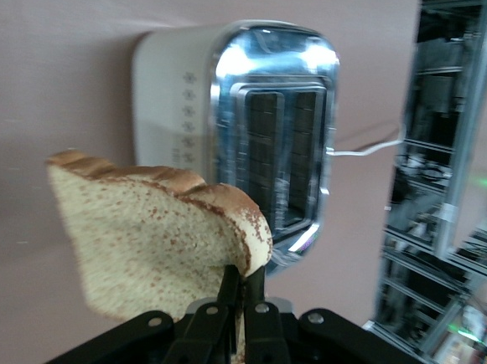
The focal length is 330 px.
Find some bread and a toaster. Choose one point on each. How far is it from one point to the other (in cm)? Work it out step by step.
Bread: pixel (155, 233), depth ≈ 16.5 cm
Toaster: pixel (233, 100), depth ≈ 25.1 cm
Offset in the image plane ≈ 9.0 cm
Depth offset = 25.1 - 16.5 = 8.6 cm
Total distance = sqrt(offset in the image plane^2 + depth offset^2) = sqrt(9.0^2 + 8.6^2) = 12.4 cm
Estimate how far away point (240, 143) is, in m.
0.266
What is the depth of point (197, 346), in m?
0.089
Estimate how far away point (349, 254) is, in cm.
82.1
